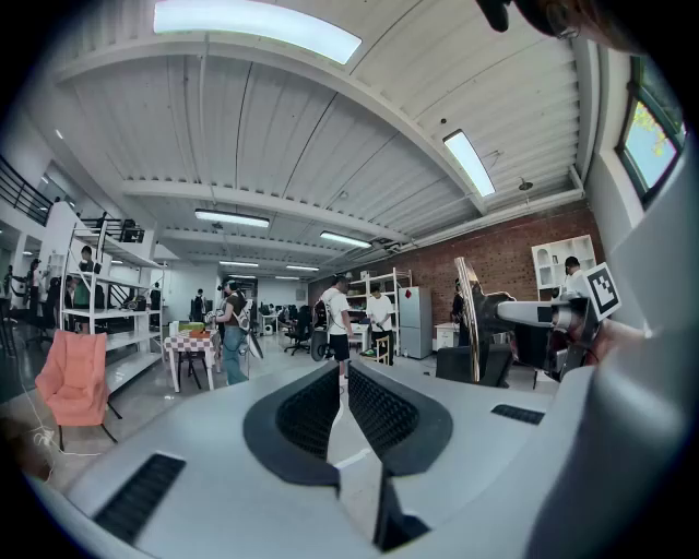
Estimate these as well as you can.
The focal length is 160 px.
pixel x=466, y=179 depth ... 1.71 m
3D distance between pixel x=305, y=141 and pixel x=473, y=212 ... 3.24 m
pixel x=336, y=223 distance to camera ... 2.86 m
pixel x=371, y=217 depth estimate ... 3.11 m
pixel x=427, y=224 z distance from camera ... 3.30 m
